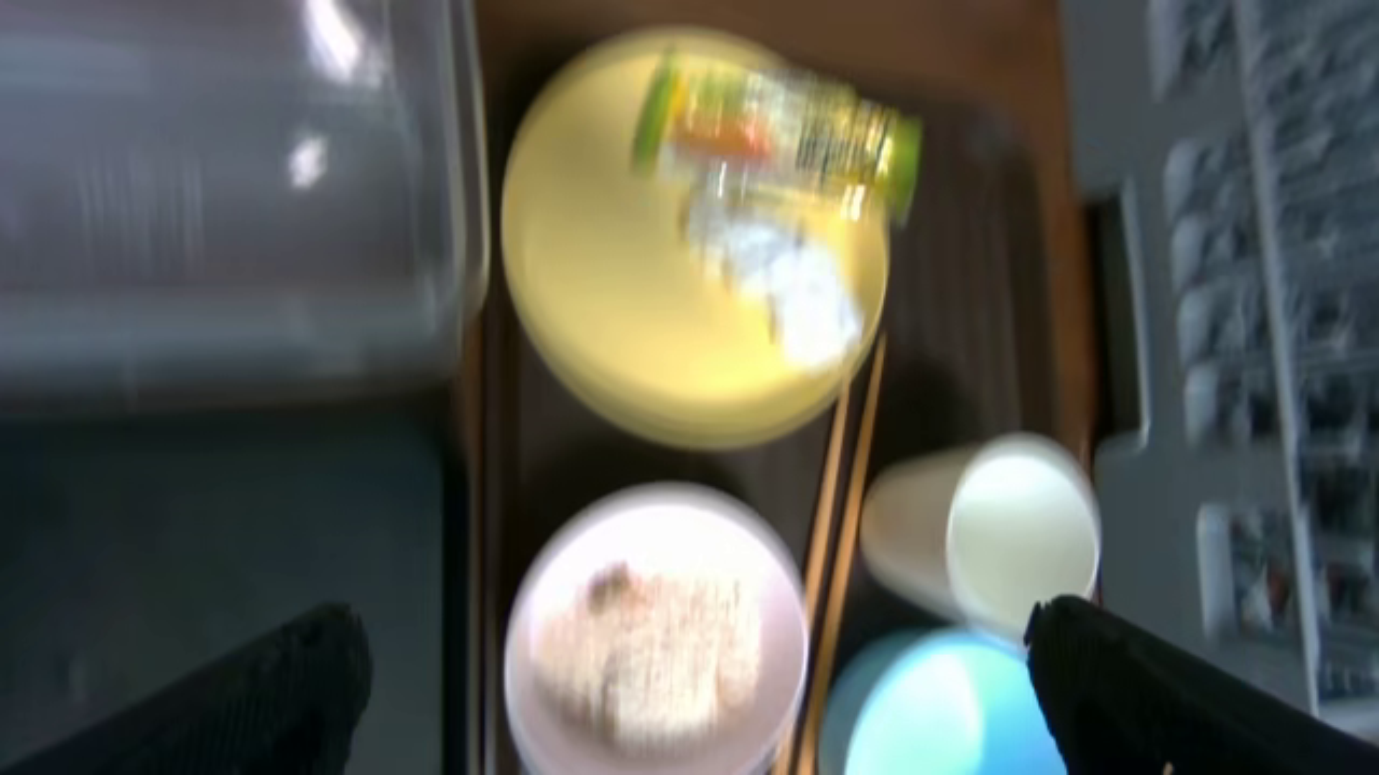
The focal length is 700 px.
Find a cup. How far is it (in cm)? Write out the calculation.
Location: (979, 513)
Edges: (874, 574), (1097, 517)
Size in the image = √((1097 − 874)² + (574 − 517)²) = 230 px
Actual size ≈ 9.8 cm
Distance from the camera = focal length × actual size / size in the image = 700 × 9.8 / 230 = 29.8 cm
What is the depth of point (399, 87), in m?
0.301
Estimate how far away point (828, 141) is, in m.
0.332
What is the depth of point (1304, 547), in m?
0.307
